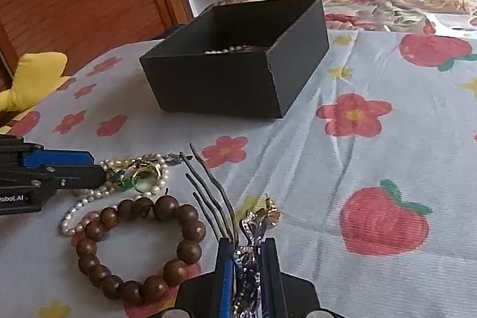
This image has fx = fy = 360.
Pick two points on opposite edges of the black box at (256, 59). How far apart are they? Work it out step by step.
Real size ≈ 16.5 cm
Endpoints: (143, 71), (325, 53)
Size in pixels = √((325 - 143)² + (71 - 53)²) = 183 px
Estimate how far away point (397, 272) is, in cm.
15.2
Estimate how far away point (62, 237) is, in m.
0.225
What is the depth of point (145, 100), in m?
0.353
